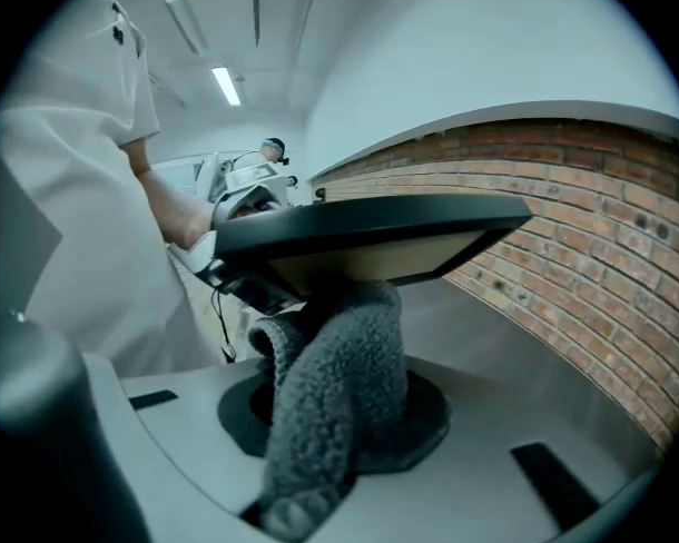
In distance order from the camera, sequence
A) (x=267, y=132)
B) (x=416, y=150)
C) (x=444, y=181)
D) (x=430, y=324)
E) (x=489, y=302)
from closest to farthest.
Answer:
1. (x=430, y=324)
2. (x=489, y=302)
3. (x=444, y=181)
4. (x=416, y=150)
5. (x=267, y=132)

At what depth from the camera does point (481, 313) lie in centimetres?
49.1

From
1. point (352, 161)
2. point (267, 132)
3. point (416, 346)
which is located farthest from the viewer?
point (267, 132)

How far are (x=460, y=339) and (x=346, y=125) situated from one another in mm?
1865

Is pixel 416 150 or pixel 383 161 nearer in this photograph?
pixel 416 150

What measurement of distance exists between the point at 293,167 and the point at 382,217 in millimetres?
4292

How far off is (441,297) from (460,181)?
523mm

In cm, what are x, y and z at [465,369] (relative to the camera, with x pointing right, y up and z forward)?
(29.4, -23.3, 30.6)

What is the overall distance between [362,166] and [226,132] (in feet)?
12.543

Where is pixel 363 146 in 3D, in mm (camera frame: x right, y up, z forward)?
(179, 941, 1074)

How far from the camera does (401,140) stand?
816mm

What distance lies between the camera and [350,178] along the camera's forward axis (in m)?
1.763

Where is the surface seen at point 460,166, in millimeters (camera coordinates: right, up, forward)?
(542, 470, 576)

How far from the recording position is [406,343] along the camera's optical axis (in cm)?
39.8

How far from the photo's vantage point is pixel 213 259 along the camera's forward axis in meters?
0.127

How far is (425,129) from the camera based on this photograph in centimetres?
60.2

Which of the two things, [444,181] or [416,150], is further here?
[416,150]

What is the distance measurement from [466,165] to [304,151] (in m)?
3.900

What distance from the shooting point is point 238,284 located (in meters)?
0.159

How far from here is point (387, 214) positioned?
0.195ft

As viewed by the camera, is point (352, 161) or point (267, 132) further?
point (267, 132)

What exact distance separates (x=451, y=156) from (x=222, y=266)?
3.135ft

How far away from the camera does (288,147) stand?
327.0cm
